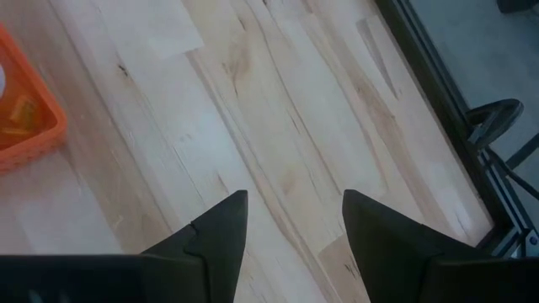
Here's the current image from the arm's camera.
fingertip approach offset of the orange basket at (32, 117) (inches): 2
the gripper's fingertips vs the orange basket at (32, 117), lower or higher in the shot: lower
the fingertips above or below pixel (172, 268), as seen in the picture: above
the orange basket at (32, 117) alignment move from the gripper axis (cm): left: 14 / up: 2
